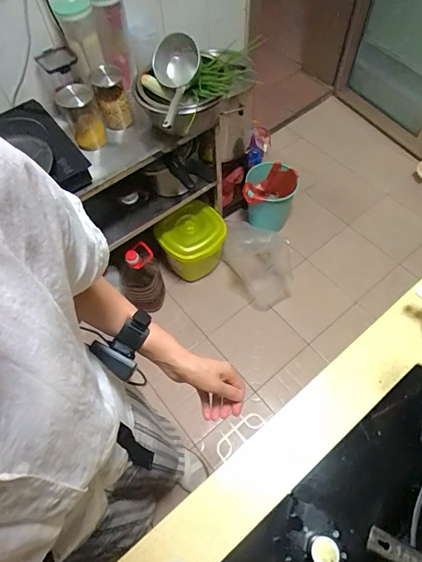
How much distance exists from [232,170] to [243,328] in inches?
27.26

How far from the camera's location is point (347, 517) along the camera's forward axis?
0.522m

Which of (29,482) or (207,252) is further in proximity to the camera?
(207,252)

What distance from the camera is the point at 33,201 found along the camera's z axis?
259 millimetres

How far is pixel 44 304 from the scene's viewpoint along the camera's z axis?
27.0cm

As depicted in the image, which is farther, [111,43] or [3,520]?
[111,43]

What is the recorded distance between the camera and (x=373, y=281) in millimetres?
1637

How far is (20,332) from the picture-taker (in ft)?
0.821

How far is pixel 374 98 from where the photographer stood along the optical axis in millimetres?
2027

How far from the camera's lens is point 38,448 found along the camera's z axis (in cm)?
27.7

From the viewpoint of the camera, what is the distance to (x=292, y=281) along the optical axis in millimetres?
1630

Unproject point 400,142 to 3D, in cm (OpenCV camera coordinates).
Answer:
(101.5, -74.2, 198.7)

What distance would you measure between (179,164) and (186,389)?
0.866 meters

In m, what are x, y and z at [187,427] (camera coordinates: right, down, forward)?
(-0.088, 0.558, 1.416)

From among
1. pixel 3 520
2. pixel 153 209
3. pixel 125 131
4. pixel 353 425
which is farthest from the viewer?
pixel 153 209

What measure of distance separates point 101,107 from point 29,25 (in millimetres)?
269

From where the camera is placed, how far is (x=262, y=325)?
159.4 centimetres

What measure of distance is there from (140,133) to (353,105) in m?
1.518

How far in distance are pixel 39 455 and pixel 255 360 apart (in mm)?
1308

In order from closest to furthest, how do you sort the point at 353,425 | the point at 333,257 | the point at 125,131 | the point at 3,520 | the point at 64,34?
the point at 3,520 < the point at 353,425 < the point at 64,34 < the point at 125,131 < the point at 333,257

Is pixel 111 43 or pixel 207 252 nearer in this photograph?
pixel 111 43

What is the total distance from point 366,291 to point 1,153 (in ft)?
5.292

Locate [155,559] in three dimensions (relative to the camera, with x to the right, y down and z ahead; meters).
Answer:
(-0.079, 0.397, 0.527)
